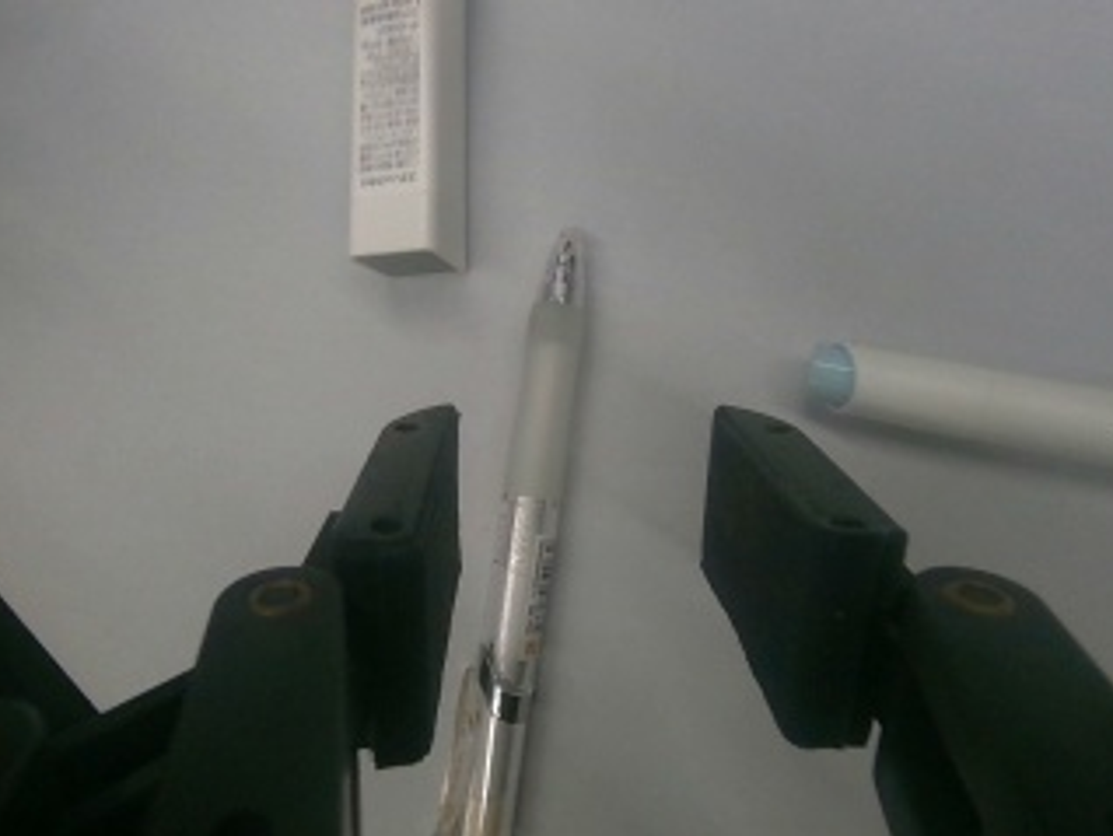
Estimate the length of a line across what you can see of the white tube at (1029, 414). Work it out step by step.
Actual span ≈ 1.2 cm
Edges: (1023, 448), (1037, 380)
Span in pixels = √((1037 − 1023)² + (448 − 380)²) = 69 px
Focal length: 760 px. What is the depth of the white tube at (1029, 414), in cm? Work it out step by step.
Distance = focal length × actual span ÷ span in pixels = 760 × 1.2 ÷ 69 = 13.2 cm
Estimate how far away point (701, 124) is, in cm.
15.5
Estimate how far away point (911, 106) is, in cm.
14.3
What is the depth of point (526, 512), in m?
0.156
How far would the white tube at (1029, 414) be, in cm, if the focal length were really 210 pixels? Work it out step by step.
Distance = focal length × actual span ÷ span in pixels = 210 × 1.2 ÷ 69 = 3.7 cm
